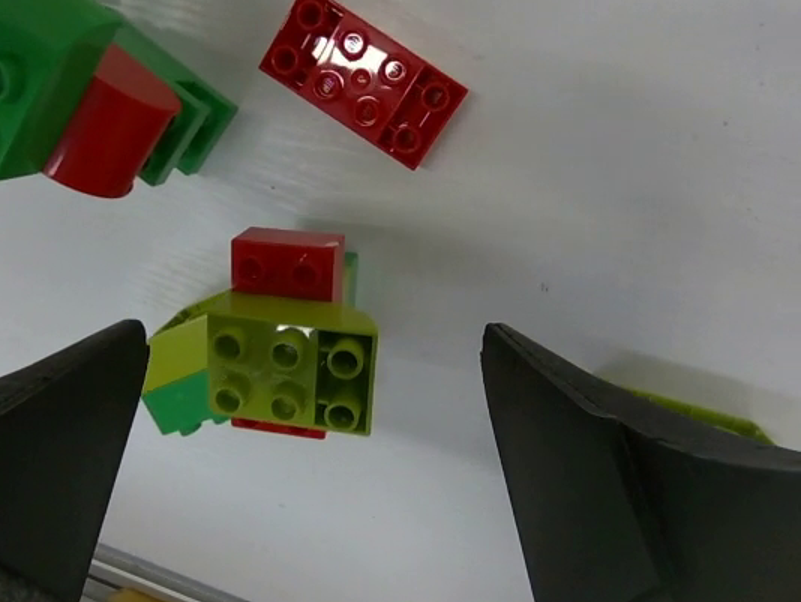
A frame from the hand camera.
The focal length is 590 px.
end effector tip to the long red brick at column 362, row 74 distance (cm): 9
